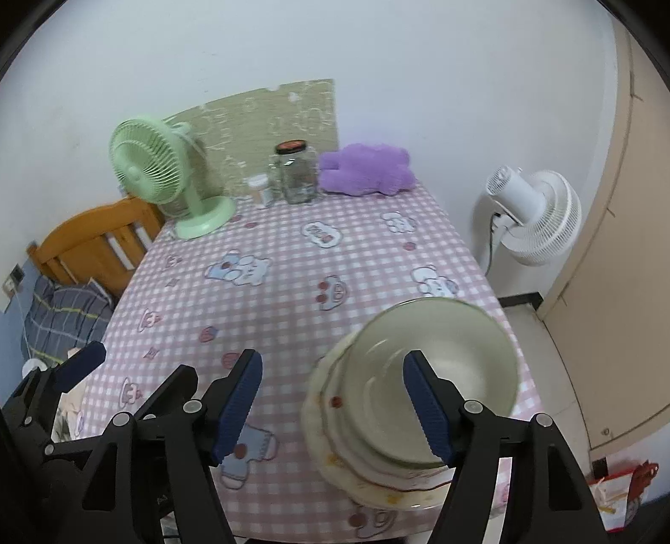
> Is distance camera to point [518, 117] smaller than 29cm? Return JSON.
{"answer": false}
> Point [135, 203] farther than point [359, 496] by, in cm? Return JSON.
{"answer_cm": 43}
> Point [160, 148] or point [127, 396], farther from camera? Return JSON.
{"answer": "point [160, 148]"}
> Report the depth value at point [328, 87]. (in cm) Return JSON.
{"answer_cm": 50}
